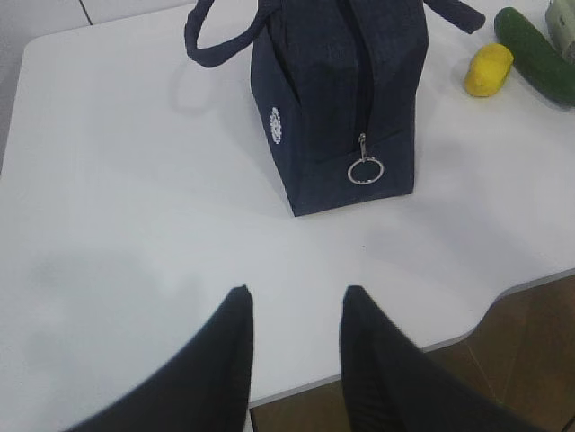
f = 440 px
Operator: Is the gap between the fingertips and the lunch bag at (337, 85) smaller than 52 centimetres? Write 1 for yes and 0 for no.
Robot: 1
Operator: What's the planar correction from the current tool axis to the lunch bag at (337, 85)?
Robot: 3.0 centimetres to the right, 4.0 centimetres up
